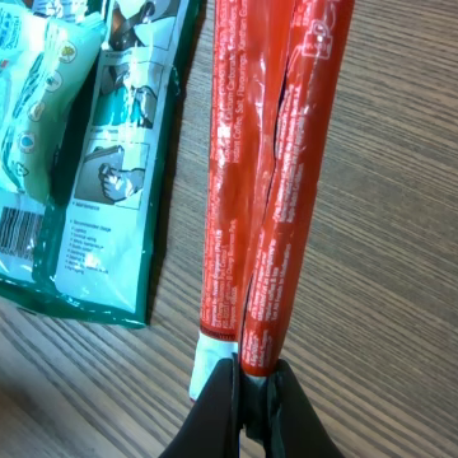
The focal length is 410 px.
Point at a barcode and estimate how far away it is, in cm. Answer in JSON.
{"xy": [19, 224], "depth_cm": 27.5}
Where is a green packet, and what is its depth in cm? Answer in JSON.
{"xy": [36, 51], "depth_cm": 24.1}
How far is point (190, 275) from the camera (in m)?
0.237
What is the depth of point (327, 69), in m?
0.070
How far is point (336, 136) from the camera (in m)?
0.212
